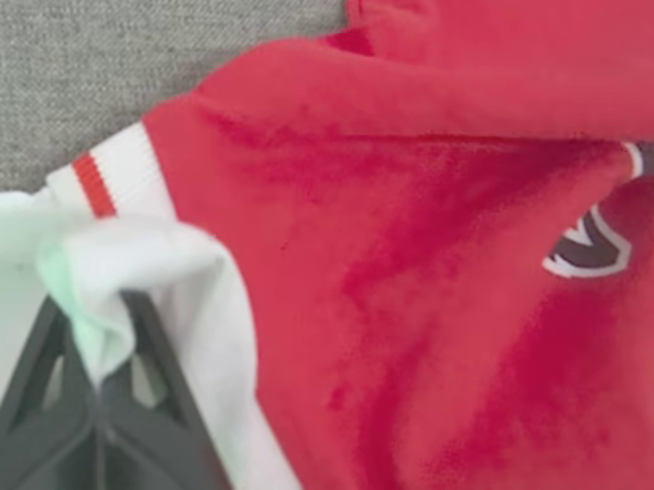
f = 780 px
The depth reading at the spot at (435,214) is 0.155 m.
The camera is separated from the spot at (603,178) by 0.170 m.
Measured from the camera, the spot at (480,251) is 0.155 m away.
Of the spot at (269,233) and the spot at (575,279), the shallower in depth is the spot at (269,233).
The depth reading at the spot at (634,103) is 0.172 m.
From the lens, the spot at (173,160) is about 0.128 m away.
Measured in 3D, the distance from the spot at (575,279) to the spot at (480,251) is 0.023 m.
